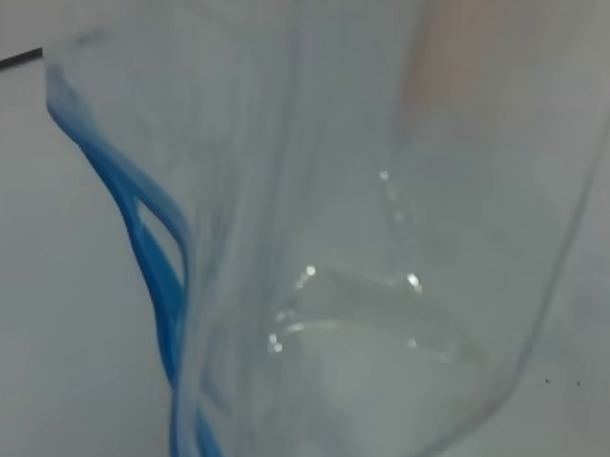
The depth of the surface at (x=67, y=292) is 721 millimeters.
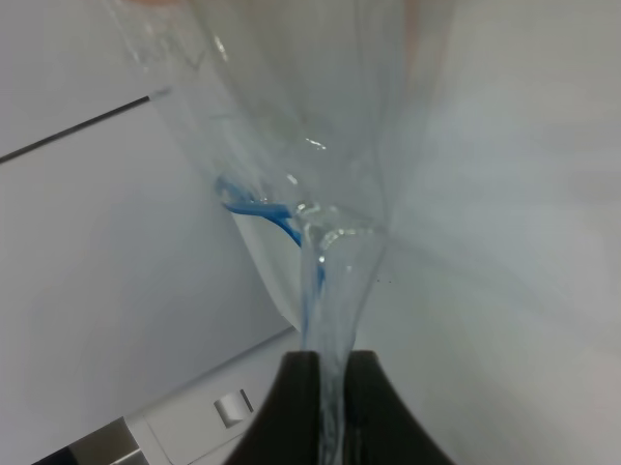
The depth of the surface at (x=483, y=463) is 360 millimeters.
